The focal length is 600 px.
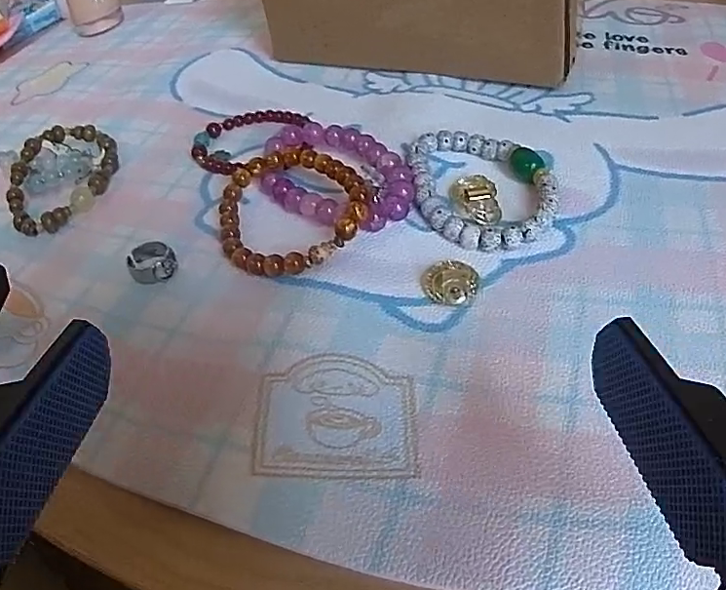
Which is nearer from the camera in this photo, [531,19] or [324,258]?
[324,258]

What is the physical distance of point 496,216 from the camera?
222 millimetres

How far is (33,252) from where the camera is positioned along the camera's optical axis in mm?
240

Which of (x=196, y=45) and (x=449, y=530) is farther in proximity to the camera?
(x=196, y=45)

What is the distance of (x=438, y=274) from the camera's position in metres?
0.204

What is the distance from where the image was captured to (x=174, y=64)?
1.184 feet

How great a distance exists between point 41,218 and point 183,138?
8.8cm

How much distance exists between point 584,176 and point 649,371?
16.1 centimetres

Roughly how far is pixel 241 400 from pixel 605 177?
166mm

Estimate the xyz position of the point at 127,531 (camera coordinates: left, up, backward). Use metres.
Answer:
(0.064, -0.069, -0.150)

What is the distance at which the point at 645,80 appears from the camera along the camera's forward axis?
281 mm

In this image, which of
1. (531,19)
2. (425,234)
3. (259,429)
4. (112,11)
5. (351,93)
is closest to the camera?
(259,429)

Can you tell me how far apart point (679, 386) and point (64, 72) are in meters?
0.445

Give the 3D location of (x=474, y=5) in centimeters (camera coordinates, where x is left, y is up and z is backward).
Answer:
(-5.5, 13.7, -26.2)

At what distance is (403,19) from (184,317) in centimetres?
18.9

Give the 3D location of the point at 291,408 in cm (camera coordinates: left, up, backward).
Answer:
(2.0, -3.4, -17.4)

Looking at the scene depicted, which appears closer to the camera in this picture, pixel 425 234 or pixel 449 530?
pixel 449 530

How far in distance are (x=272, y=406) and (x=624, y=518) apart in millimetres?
103

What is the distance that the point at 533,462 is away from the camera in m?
0.153

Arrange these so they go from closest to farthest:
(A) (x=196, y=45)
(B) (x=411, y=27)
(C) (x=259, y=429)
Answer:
(C) (x=259, y=429), (B) (x=411, y=27), (A) (x=196, y=45)

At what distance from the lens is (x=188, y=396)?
18.1 cm

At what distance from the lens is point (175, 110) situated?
31.5 cm

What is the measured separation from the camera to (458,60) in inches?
11.39
